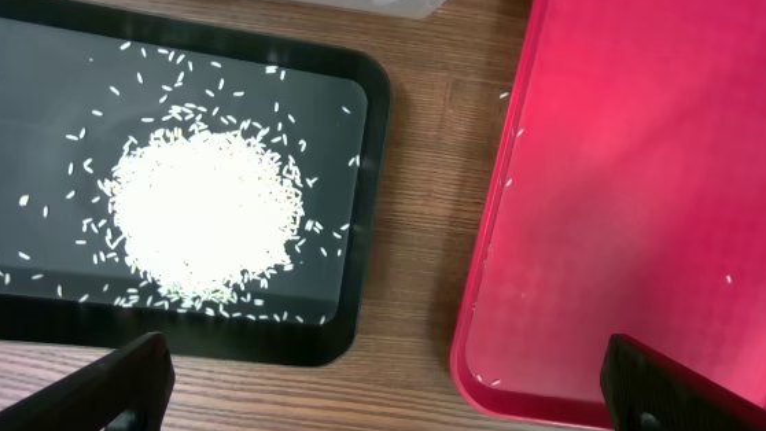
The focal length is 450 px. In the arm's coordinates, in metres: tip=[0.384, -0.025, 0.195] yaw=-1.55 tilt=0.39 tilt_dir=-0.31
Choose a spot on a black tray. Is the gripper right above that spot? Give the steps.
Black tray: at (37, 66)
Spot straight below the gripper: (349, 222)
Error right in the image ≈ -0.183 m
Error up in the image ≈ 0.095 m
Image right, in the arm's axes = (cos(yaw), sin(yaw)) = (cos(-1.55), sin(-1.55)) = (0.021, -1.000)
Image up, in the arm's axes = (-sin(yaw), cos(yaw)) = (1.000, 0.021)
Move = error right · image right + error up · image up = -0.183 · (0.021, -1.000) + 0.095 · (1.000, 0.021) = (0.091, 0.185) m
Target = tip + move = (0.384, -0.025) + (0.091, 0.185) = (0.475, 0.160) m
Distance to move = √(0.091² + 0.185²) = 0.206 m
Lined up (within 0.02 m)? 0.206 ≥ 0.02, so no
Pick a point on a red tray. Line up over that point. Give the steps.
Red tray: at (656, 209)
Spot straight below the gripper: (349, 222)
Error right in the image ≈ 0.226 m
Error up in the image ≈ 0.006 m
Image right, in the arm's axes = (cos(yaw), sin(yaw)) = (cos(-1.55), sin(-1.55)) = (0.021, -1.000)
Image up, in the arm's axes = (-sin(yaw), cos(yaw)) = (1.000, 0.021)
Move = error right · image right + error up · image up = 0.226 · (0.021, -1.000) + 0.006 · (1.000, 0.021) = (0.011, -0.226) m
Target = tip + move = (0.384, -0.025) + (0.011, -0.226) = (0.395, -0.251) m
Distance to move = √(0.011² + (-0.226)²) = 0.226 m
Already lined up (within 0.02 m)? 0.226 ≥ 0.02, so no
